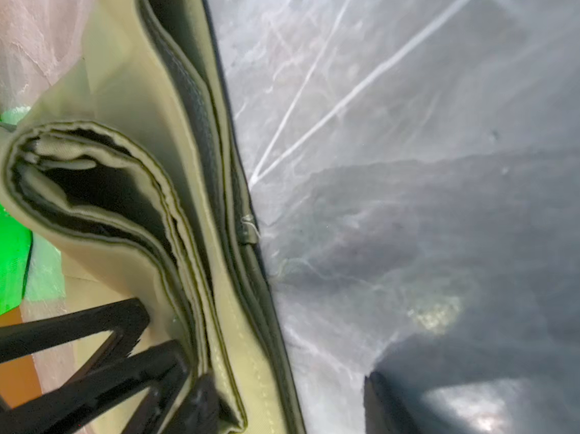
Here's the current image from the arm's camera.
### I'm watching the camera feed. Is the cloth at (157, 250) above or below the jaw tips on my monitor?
The cloth at (157, 250) appears above the jaw tips in the picture.

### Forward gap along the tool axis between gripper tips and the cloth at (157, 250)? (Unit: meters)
0.061 m in the pointing direction.

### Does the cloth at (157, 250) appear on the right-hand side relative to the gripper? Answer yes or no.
No.

